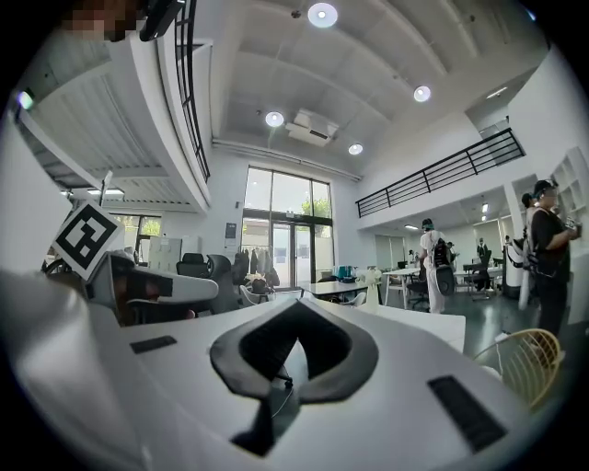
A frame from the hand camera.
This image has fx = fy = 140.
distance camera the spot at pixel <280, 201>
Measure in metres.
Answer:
5.07 metres.
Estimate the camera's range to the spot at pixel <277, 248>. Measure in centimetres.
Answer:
The depth is 471 centimetres.
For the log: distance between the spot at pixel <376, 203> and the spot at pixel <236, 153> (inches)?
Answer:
That's roughly 226 inches.
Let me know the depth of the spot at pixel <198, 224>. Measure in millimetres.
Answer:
That's 3566 millimetres.
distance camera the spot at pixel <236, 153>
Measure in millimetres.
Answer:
Close to 4450 millimetres.
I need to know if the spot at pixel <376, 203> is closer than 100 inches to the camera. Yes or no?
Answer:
no
